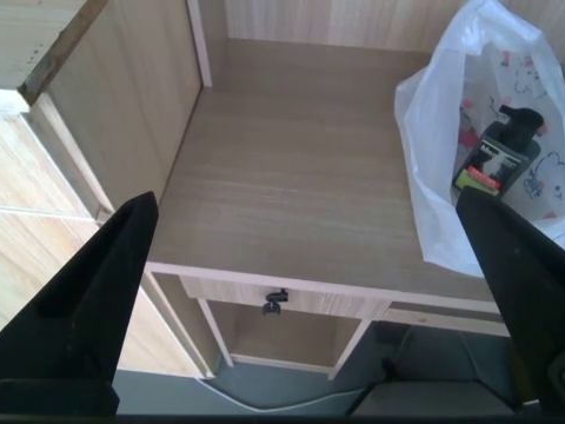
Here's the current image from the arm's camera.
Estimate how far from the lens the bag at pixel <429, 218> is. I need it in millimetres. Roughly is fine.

448

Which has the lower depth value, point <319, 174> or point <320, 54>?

point <319, 174>

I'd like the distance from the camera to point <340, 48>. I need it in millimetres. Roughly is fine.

702

